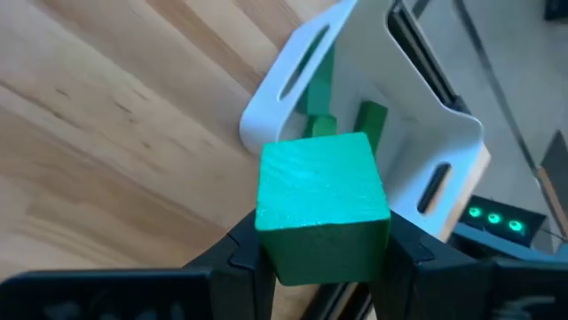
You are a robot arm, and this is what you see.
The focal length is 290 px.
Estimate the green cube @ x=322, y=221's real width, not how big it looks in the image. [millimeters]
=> 31 mm
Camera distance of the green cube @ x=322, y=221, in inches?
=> 2.6 in
